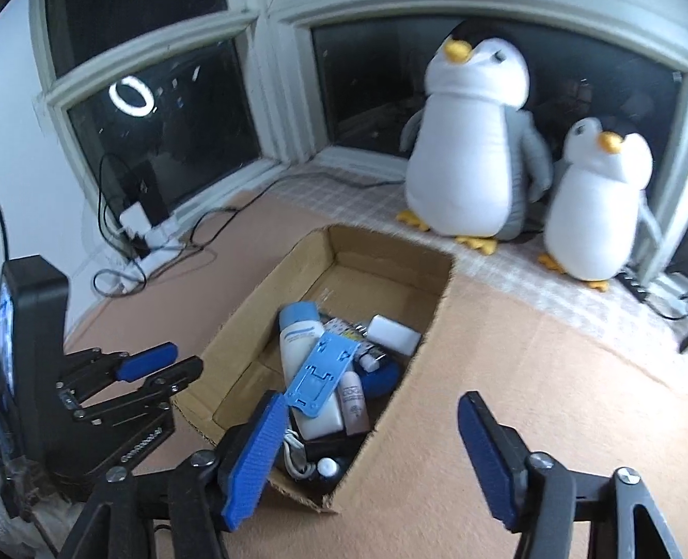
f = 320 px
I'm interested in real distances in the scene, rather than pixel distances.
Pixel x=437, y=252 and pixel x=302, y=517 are 28 centimetres apart.
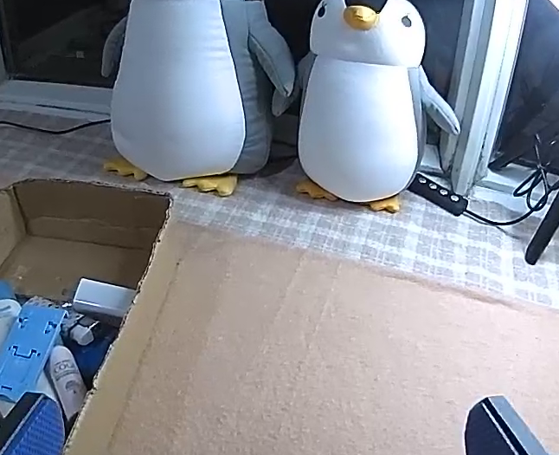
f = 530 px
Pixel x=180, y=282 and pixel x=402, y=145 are 24 centimetres apart.
